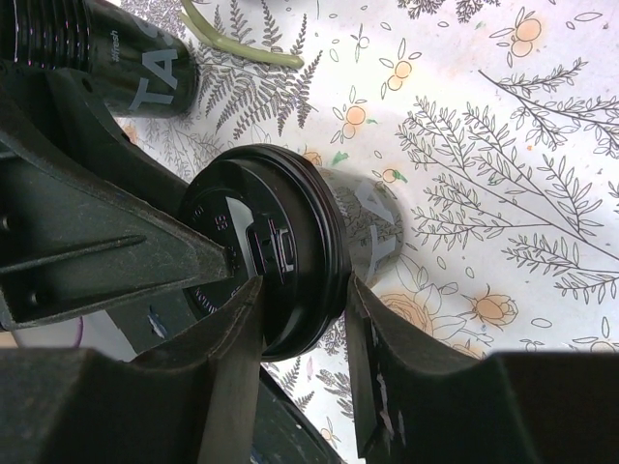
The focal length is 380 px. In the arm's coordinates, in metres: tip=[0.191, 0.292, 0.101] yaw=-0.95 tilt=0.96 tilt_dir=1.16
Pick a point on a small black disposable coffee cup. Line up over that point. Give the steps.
Small black disposable coffee cup: pixel (261, 200)
Going straight down, the gripper lands at: (306, 285)
Offset right in the picture ≈ -0.008 m
Offset up in the picture ≈ 0.033 m
Picture right, in the arm's axes = (cos(yaw), sin(yaw)) = (cos(-0.95), sin(-0.95)) = (0.582, -0.813)
Picture up, in the arm's axes = (-sin(yaw), cos(yaw)) = (0.813, 0.582)
Move = offset right × picture right + offset up × picture up = -0.008 × (0.582, -0.813) + 0.033 × (0.813, 0.582) = (0.022, 0.026) m
New position = tip + move = (0.191, 0.292) + (0.022, 0.026) = (0.213, 0.318) m
Distance to move = √(0.022² + 0.026²) = 0.034 m
Lined up to begin with (within 0.02 m)? 0.034 ≥ 0.02, so no
